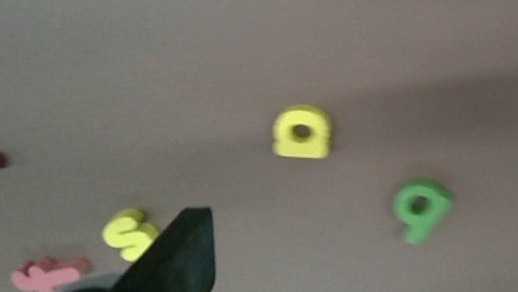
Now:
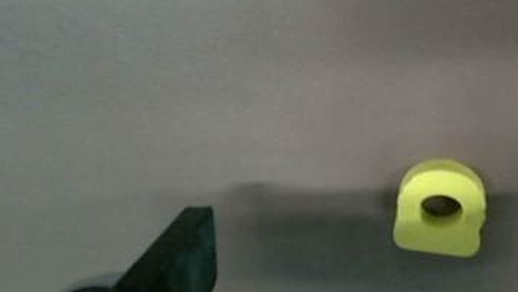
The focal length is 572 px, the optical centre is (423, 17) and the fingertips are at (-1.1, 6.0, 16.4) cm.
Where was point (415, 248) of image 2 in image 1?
[289, 155]
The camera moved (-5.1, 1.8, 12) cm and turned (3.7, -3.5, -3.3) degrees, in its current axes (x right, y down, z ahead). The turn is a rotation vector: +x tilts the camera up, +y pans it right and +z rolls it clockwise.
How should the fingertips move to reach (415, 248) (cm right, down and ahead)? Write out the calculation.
Same point in image 1: (289, 155)
Lens distortion: small
Corrected for the turn = (289, 155) rotated by (-3.7, 3.5, 3.3) degrees = (315, 186)
Shift in x = 315 − 415 = -100 px
Pixels from centre = 315 − 423 = -108 px
Depth = (focal length × move right − pixels from centre × move ahead) ÷ shift = (572 × (-5.1) − (-108) × 12) ÷ (-100) = (-2917.2 − (-1296)) ÷ (-100) = -1621.2 ÷ (-100) = 16.2 cm
Right of the camera = (x − centre x) × depth ÷ focal length = (415 − 423) × 16.2 ÷ 572 = -0.2 cm
Down from the camera = (y − centre y) × depth ÷ focal length = (248 − 17) × 16.2 ÷ 572 = 6.5 cm
From the fingertips = (right, down, depth) − fingertips = (-0.2, 6.5, 16.2) − (-1.1, 6.0, 16.4) = (0.9, 0.5, -0.2) cm
If I closed now, would that point be between the fingertips? yes
